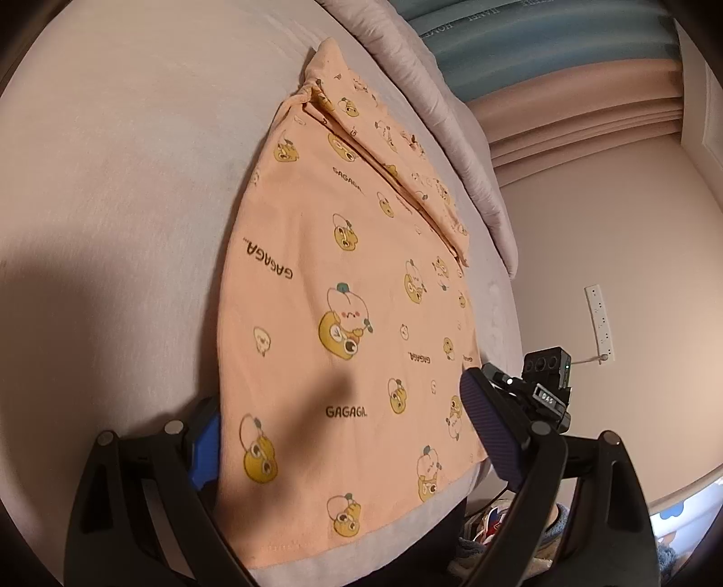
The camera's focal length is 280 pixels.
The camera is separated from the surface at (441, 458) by 8 in.
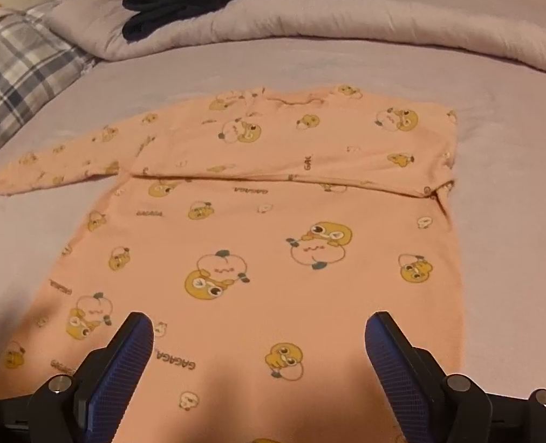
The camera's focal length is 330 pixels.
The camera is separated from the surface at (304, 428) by 6 in.
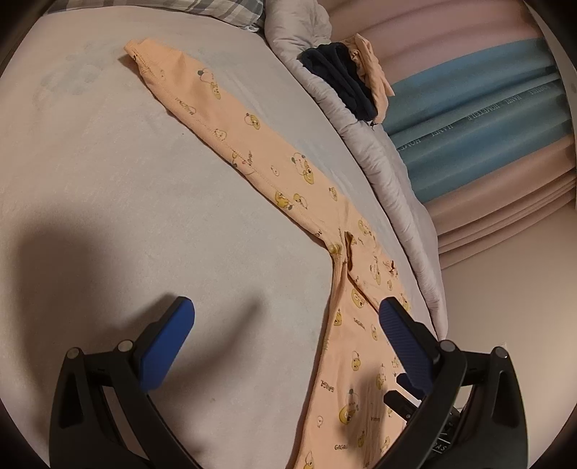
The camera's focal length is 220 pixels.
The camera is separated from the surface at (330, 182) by 13 in.
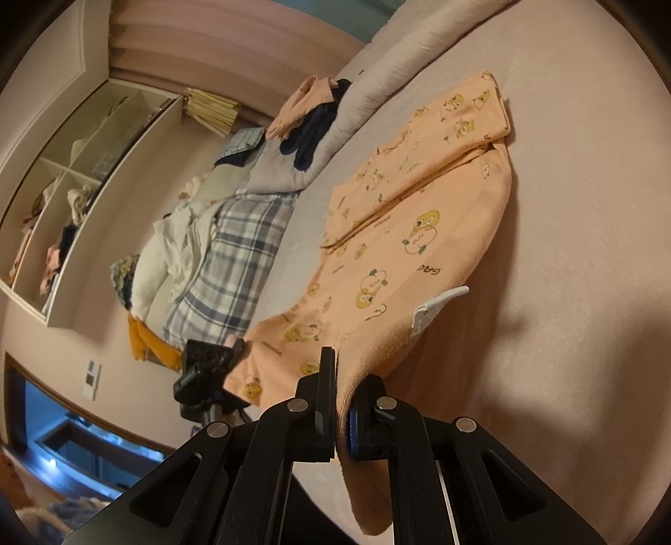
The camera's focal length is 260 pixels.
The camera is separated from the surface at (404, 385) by 7 in.
